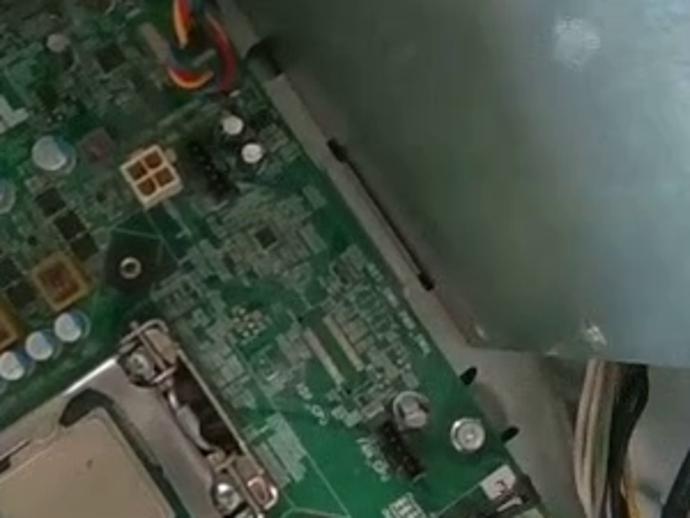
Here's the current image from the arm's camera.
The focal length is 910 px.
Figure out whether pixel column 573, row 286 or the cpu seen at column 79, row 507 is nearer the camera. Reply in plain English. The closer one is pixel column 573, row 286.
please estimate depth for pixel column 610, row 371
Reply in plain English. It's roughly 21.2 cm from the lens.
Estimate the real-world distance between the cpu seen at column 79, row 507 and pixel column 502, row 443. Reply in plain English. Approximately 10.0 cm.
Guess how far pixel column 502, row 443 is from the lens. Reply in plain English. It's 22.3 cm away.
